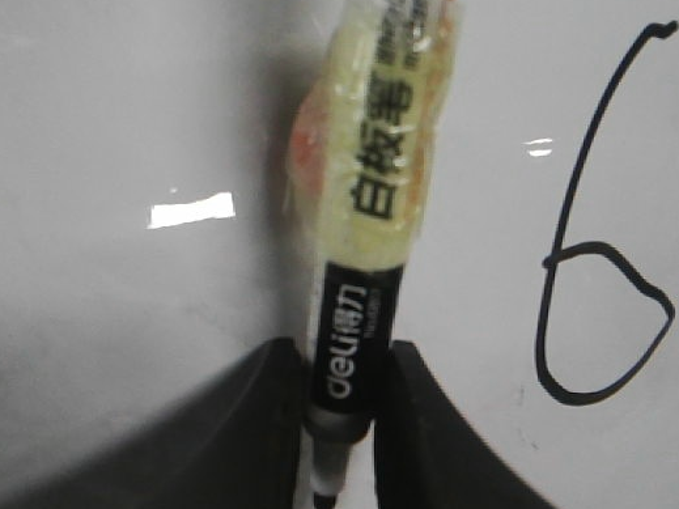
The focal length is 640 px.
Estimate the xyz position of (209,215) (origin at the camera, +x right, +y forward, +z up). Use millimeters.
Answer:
(-22, 109, 7)

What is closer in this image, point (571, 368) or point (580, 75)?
point (580, 75)

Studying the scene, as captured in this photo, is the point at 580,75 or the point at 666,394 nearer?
the point at 580,75

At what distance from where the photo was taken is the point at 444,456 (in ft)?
0.262

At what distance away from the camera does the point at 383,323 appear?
0.106 m

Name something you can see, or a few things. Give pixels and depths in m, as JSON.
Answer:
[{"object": "black marker", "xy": [351, 363], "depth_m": 0.108}]

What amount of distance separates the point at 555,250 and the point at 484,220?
23 mm

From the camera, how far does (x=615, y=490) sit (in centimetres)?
18.2

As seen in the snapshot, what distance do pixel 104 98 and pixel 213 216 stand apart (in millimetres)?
25

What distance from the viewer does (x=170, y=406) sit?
4.58 inches

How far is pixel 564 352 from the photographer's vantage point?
0.156 meters

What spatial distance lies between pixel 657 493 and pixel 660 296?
0.211ft

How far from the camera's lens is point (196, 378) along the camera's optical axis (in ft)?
0.384

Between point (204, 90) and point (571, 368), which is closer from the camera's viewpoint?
point (204, 90)

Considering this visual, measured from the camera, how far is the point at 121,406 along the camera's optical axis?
112 millimetres

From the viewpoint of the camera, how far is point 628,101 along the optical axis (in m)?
0.142

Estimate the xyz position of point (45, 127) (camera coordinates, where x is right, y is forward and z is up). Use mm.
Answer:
(-43, 95, 19)

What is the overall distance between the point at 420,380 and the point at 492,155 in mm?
53
